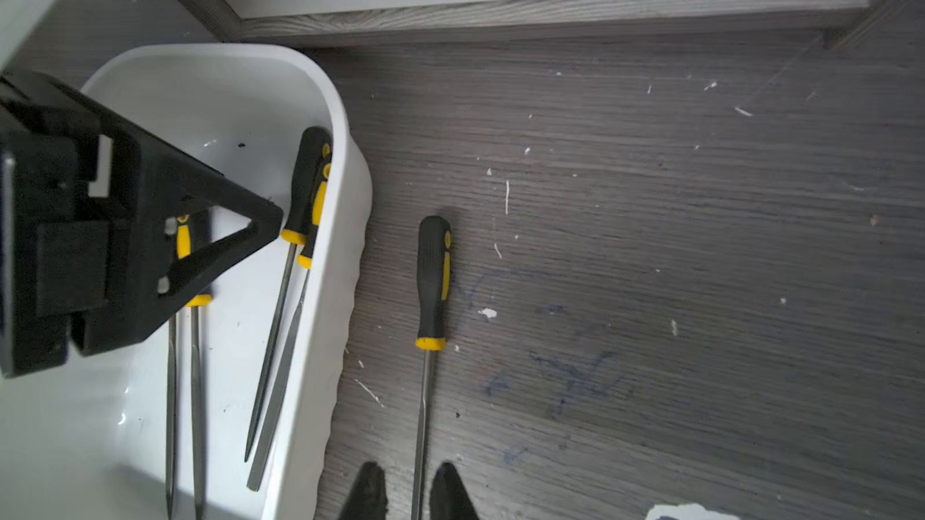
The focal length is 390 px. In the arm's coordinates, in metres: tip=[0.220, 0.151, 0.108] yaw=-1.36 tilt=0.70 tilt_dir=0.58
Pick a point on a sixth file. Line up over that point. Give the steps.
Sixth file: pixel (432, 282)
Where the gripper would land: (475, 412)
Error right in the image ≈ -0.016 m
Error up in the image ≈ 0.057 m
Image right, in the arm's axes = (cos(yaw), sin(yaw)) = (cos(-1.36), sin(-1.36)) = (0.209, -0.978)
Image up, in the arm's axes = (-sin(yaw), cos(yaw)) = (0.978, 0.209)
Move = error right × image right + error up × image up = -0.016 × (0.209, -0.978) + 0.057 × (0.978, 0.209) = (0.052, 0.028) m
Goal = tip + move = (0.220, 0.151) + (0.052, 0.028) = (0.272, 0.179) m
Length of the move = √(0.052² + 0.028²) = 0.059 m
Lined up already (within 0.02 m)? 0.059 ≥ 0.02, so no
